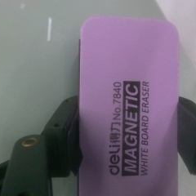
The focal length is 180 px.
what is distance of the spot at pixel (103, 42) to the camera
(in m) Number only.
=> 0.079
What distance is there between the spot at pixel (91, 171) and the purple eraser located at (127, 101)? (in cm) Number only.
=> 3.4
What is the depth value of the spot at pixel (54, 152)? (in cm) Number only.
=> 6.8
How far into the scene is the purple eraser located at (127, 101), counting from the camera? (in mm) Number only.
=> 76
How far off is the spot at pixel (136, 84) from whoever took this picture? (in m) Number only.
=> 0.077
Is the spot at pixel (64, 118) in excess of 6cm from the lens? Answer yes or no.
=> Yes.
